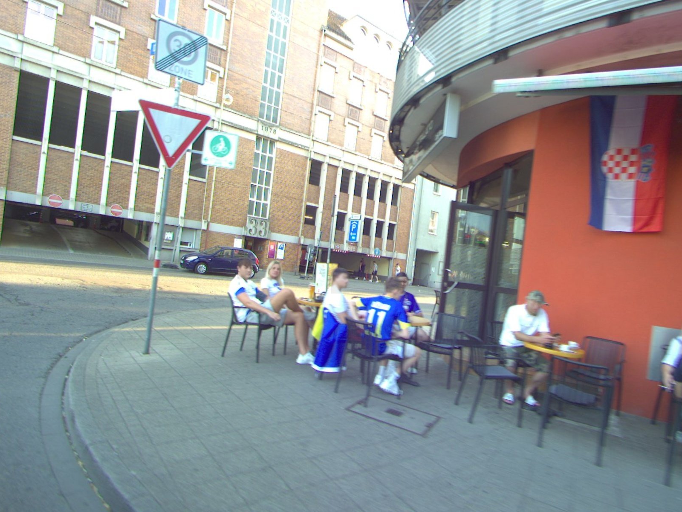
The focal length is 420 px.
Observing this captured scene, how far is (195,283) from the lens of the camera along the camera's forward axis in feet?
49.8

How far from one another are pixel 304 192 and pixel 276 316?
81.1 feet

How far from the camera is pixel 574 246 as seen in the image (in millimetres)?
5353

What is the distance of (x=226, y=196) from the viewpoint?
26.3 metres

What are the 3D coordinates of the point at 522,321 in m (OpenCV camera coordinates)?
(2.11, 0.72, 4.77)

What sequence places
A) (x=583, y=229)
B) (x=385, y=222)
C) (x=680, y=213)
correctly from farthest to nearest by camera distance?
(x=385, y=222) > (x=583, y=229) > (x=680, y=213)

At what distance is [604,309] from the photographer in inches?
198

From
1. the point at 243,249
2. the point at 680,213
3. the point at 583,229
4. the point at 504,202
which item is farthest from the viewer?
the point at 243,249

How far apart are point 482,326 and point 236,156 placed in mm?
4586

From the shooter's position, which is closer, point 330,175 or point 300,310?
point 300,310

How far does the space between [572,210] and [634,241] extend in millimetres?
825

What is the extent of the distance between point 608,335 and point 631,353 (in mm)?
302

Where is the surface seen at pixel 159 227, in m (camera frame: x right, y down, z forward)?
(-10.24, -1.53, 24.35)

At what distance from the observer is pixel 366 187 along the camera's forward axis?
107 feet

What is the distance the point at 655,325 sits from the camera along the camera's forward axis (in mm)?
4664

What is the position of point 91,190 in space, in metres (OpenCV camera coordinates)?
(-12.77, -3.23, 22.32)

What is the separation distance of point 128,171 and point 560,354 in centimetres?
2407

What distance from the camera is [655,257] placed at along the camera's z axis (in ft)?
15.5

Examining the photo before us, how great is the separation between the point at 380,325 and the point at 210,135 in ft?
10.0

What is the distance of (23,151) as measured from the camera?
20.7 meters

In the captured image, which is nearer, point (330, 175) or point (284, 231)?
point (284, 231)

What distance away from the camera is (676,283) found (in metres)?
4.59

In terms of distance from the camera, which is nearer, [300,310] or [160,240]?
[300,310]
